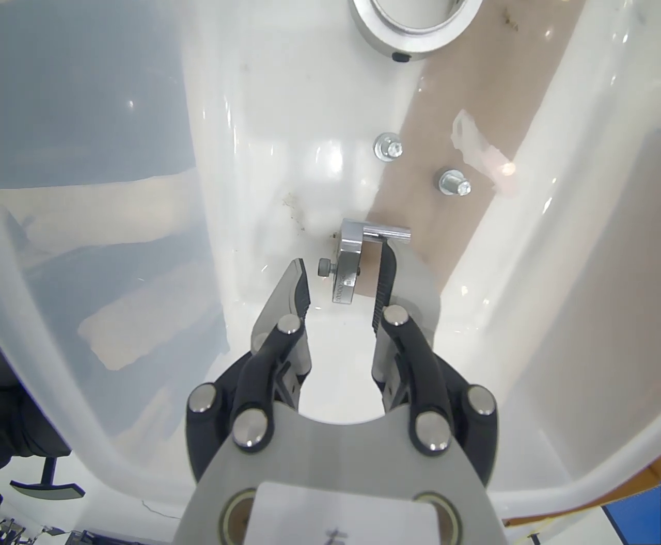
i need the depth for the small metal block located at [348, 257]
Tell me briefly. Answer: 128 mm, roughly.
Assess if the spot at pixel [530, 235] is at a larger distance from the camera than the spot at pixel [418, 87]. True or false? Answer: true
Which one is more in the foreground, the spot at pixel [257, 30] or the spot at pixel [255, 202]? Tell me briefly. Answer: the spot at pixel [257, 30]
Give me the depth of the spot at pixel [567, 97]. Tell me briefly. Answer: I'd say 111 mm.
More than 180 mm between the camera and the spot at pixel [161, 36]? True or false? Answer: false
